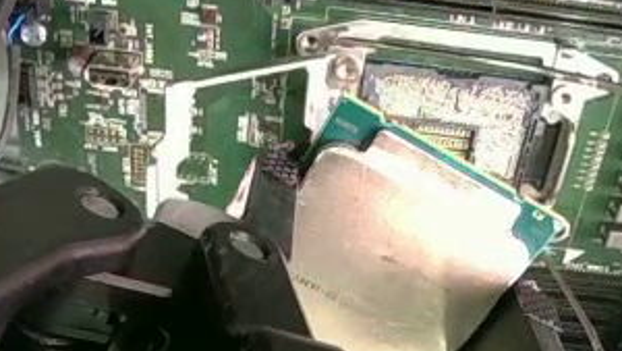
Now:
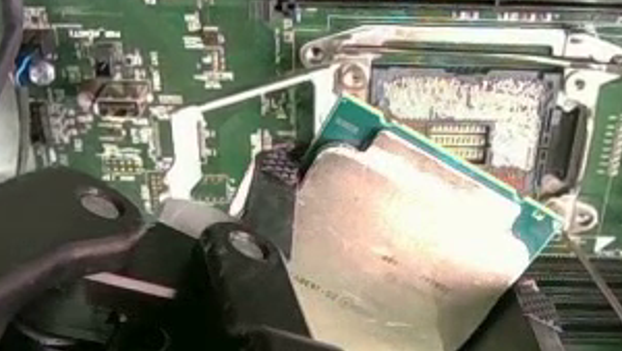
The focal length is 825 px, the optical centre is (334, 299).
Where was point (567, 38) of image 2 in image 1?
[557, 52]
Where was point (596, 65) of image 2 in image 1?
[585, 80]
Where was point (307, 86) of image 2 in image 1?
[300, 74]
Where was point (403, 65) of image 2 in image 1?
[396, 62]
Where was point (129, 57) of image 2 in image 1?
[124, 26]
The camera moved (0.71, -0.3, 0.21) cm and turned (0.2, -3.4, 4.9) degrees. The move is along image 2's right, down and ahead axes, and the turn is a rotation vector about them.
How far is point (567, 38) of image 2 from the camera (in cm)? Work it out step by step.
Same point in image 1: (557, 52)
Lens distortion: small
Corrected for the turn = (557, 52) rotated by (-0.2, 3.4, -4.9) degrees = (588, 30)
Shift in x = 588 - 567 = 21 px
Pixels from centre = 588 - 334 = 254 px
Depth = (focal length * move right - pixels from centre * move ahead) / shift = (825 * 0.71 - 254 * 0.21) / 21 = (585.75 - 53.34) / 21 = 532.41 / 21 = 25.4 cm
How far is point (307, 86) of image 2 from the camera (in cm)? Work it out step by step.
Same point in image 1: (300, 74)
Lens distortion: small
Corrected for the turn = (300, 74) rotated by (-0.2, 3.4, -4.9) degrees = (330, 79)
Shift in x = 330 - 307 = 23 px
Pixels from centre = 330 - 334 = -4 px
Depth = (focal length * move right - pixels from centre * move ahead) / shift = (825 * 0.71 - (-4) * 0.21) / 23 = (585.75 - (-0.84)) / 23 = 586.59 / 23 = 25.5 cm
